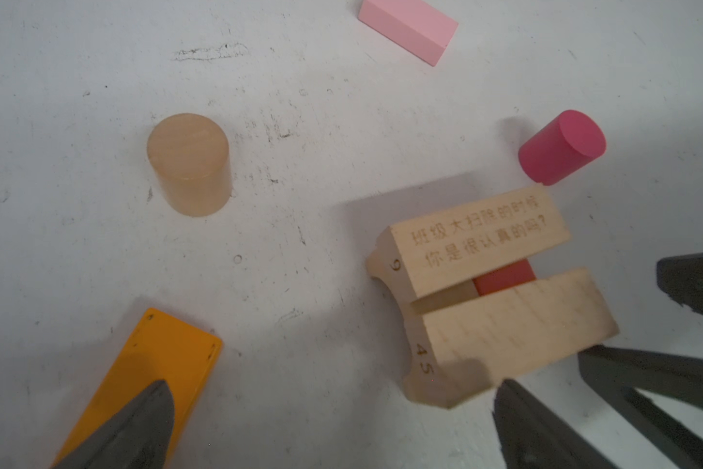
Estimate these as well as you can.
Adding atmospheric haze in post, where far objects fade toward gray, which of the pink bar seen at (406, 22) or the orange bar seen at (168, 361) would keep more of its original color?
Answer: The orange bar.
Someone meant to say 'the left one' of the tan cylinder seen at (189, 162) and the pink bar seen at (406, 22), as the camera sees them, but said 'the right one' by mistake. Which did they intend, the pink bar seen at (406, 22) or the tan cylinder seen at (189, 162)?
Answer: The tan cylinder.
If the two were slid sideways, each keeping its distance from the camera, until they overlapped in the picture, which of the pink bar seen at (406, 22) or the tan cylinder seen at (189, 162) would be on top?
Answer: The tan cylinder.
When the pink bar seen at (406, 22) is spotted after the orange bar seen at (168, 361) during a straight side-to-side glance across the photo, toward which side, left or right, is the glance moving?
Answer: Right.
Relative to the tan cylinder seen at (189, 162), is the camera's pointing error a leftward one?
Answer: No.
